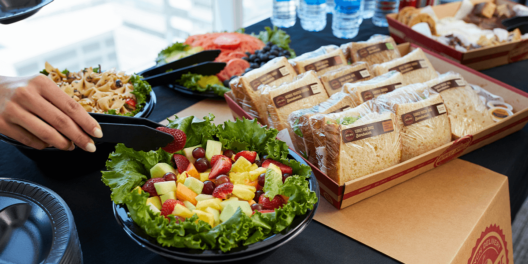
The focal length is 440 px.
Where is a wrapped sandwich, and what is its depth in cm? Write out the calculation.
Location: (358, 142)
Edges: (317, 155), (399, 131)
Apparent size = sqrt((399 - 317)^2 + (155 - 131)^2) = 85 px
Actual size: about 12.2 cm
Depth = focal length * actual size / apparent size = 440 * 12.2 / 85 = 63.2 cm
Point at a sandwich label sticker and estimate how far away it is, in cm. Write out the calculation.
Location: (367, 131)
Edges: (341, 137), (393, 125)
Apparent size = sqrt((393 - 341)^2 + (137 - 125)^2) = 53 px
Actual size: about 7.5 cm
Depth = focal length * actual size / apparent size = 440 * 7.5 / 53 = 62.3 cm
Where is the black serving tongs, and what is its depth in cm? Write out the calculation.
Location: (183, 67)
Edges: (143, 78), (224, 62)
Apparent size = sqrt((224 - 143)^2 + (78 - 62)^2) = 83 px
Actual size: about 17.6 cm
Depth = focal length * actual size / apparent size = 440 * 17.6 / 83 = 93.3 cm
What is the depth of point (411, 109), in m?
0.675
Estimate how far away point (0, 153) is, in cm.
72.8
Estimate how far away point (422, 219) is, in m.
0.612
